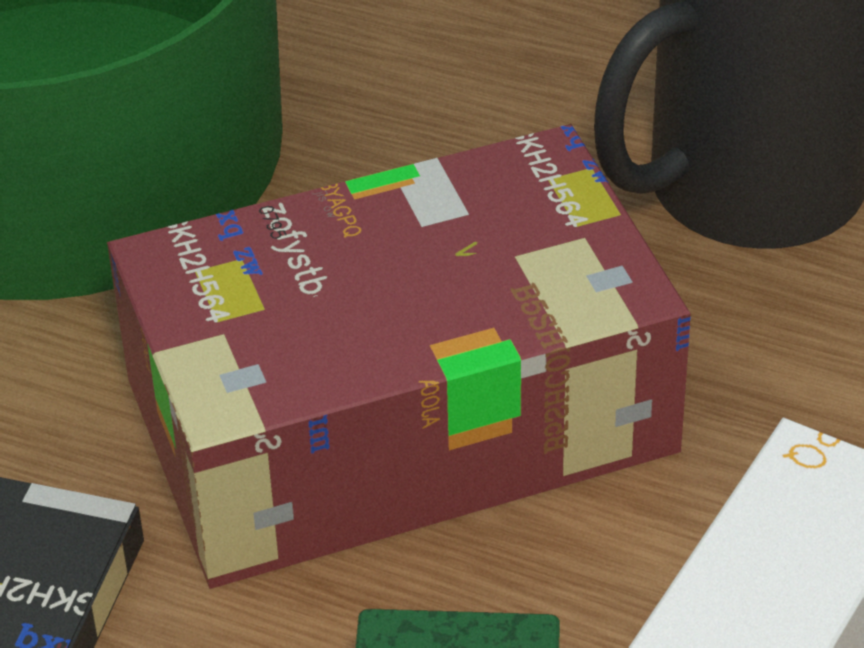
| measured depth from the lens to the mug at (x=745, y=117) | 83.0 centimetres |
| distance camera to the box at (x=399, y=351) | 74.8 centimetres |
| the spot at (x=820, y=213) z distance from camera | 86.3 centimetres |
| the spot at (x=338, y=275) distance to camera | 77.1 centimetres |
